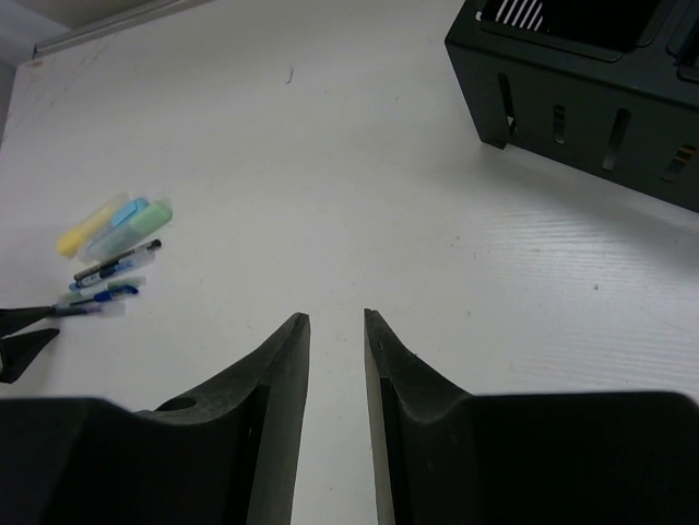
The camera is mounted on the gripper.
Q1. my fingertips and the black plastic two-compartment organiser box @ [579, 98]: how far apart?
A1. ~16.5 centimeters

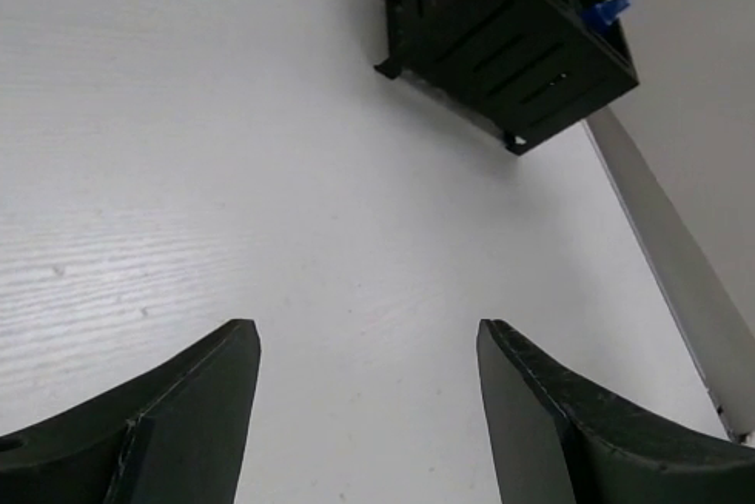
Q2. my fingertips and the black plastic box @ [486, 42]: how far apart?
A2. ~37.0 centimeters

